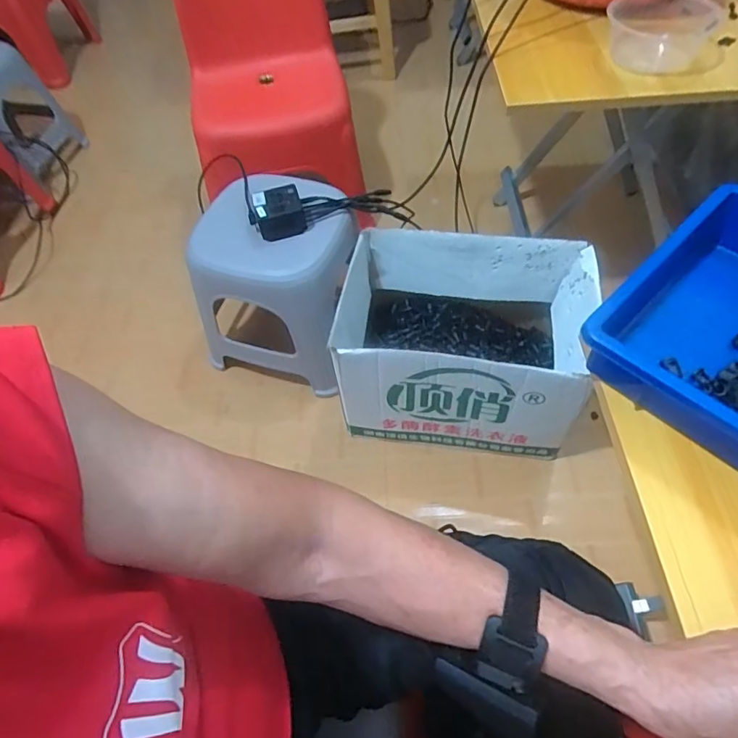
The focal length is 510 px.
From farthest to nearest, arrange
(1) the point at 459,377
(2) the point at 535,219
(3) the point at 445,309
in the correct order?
1. (2) the point at 535,219
2. (3) the point at 445,309
3. (1) the point at 459,377

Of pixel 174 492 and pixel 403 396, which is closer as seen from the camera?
pixel 174 492

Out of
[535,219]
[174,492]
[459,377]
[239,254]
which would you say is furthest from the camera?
[535,219]

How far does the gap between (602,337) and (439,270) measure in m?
0.56

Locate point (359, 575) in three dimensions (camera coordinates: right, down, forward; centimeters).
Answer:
(-0.6, 12.6, 30.9)

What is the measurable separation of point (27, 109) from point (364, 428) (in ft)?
4.85

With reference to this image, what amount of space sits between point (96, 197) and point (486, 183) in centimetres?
120.1

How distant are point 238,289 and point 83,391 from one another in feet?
2.13

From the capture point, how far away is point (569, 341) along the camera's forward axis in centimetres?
84.3

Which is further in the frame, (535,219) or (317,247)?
(535,219)

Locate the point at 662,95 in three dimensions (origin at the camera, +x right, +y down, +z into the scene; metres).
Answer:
(0.385, -0.358, 0.665)

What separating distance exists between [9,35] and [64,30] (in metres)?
0.46

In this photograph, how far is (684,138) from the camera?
3.958 ft

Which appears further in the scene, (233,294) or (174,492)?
(233,294)

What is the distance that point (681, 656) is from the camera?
0.29 meters

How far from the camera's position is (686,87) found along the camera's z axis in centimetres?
66.6

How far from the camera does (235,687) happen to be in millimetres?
331

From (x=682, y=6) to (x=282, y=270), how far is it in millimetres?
743

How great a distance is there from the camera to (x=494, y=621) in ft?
0.99

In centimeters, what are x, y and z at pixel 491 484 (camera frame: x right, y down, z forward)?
(22.4, 21.2, 93.3)

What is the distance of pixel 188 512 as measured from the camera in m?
0.25

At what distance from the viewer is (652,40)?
2.351 ft

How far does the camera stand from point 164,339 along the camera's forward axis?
1370 mm
